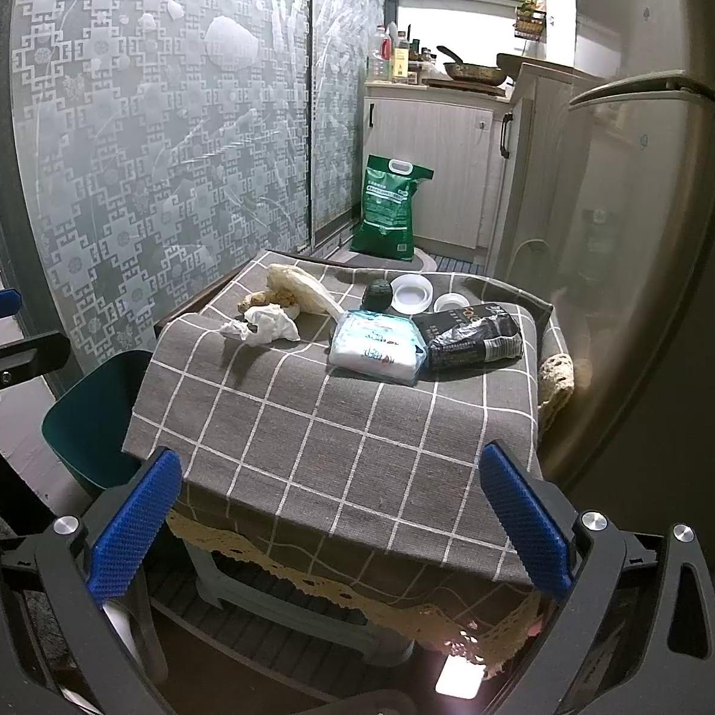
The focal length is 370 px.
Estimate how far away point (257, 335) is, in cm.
24.4
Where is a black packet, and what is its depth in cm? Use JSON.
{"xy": [478, 333], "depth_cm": 23.8}
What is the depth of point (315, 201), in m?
1.25
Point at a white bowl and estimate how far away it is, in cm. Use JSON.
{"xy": [411, 289], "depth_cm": 32.8}
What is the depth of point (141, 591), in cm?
44.1
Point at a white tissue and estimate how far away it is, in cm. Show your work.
Location: (270, 322)
Opposite edges: (255, 307), (260, 345)
Size in the image = √((260 − 255)² + (345 − 307)²) = 38 px
True size ≈ 2.6 cm
Distance = focal length × true size / size in the image = 370 × 2.6 / 38 = 25.3 cm
